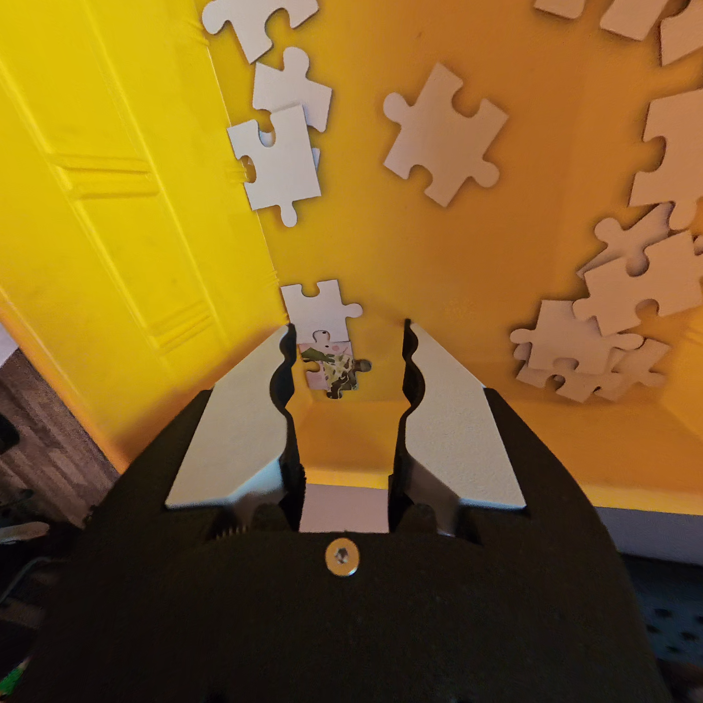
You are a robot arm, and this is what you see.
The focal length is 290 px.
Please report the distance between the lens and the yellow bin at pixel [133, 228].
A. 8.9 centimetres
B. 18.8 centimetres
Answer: A. 8.9 centimetres
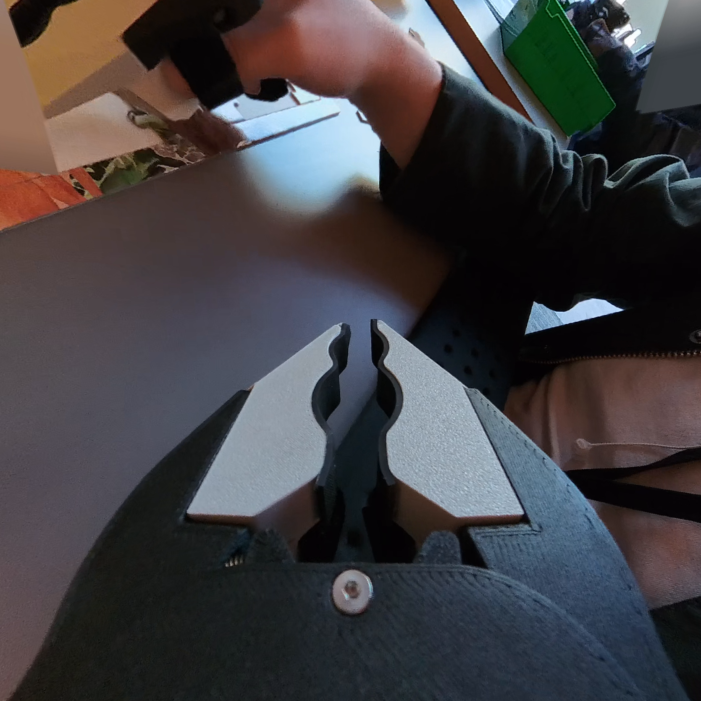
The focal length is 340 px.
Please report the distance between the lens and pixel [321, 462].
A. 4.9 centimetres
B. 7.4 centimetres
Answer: B. 7.4 centimetres
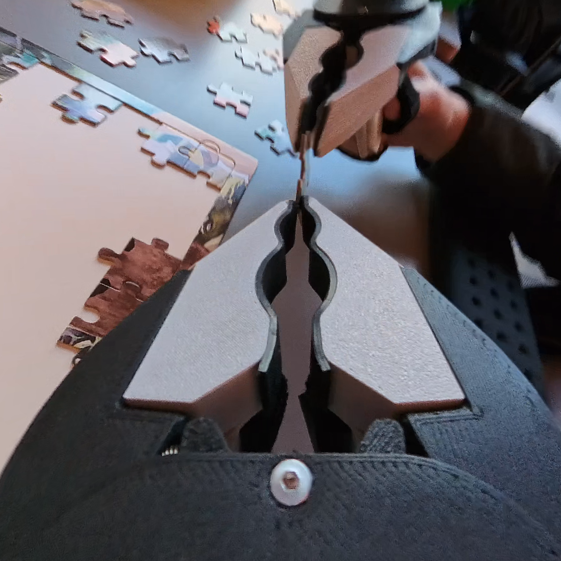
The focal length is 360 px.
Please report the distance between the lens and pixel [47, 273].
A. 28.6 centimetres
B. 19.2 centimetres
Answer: B. 19.2 centimetres
